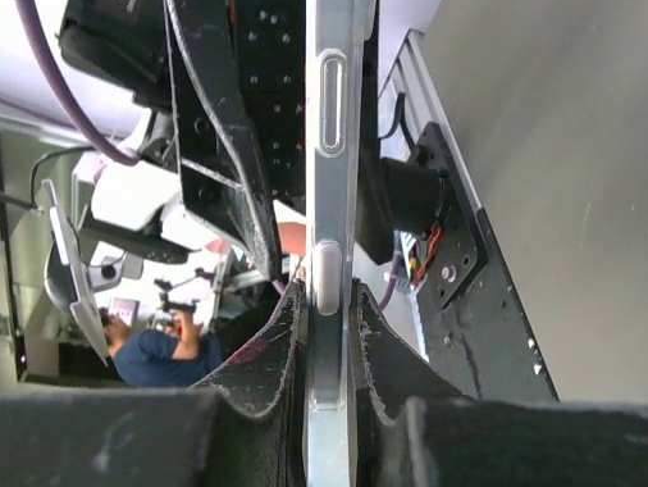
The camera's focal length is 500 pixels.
[request] From where this photo was taken, how far away is the spot at (509,54) in cm? No need to be exact. Spell it out.
[reply] forty centimetres
[request] Check whether the distance from the camera to the spot at (551,133) is below 60 centimetres. Return a boolean.
[reply] true
[request] What depth would a depth sensor at the camera report for the spot at (37,90) in cm? No need to be exact. Spell it out.
[reply] seventy-one centimetres
[request] From the camera's point of view, which is nearer: the spot at (252,287) or the spot at (443,172)?
[reply] the spot at (443,172)
[request] How far does the camera sit from the spot at (430,313) in cm? No need to be exact. Spell it out.
[reply] forty-four centimetres
[request] camera to the spot at (121,10) distance pls
Measure in cm. No need to be exact. Spell it out.
[reply] twenty-five centimetres
[request] For the log: distance between the spot at (37,90) and the spot at (252,287) in cm? No need to be exact. Spell it out.
[reply] two hundred fifty-four centimetres
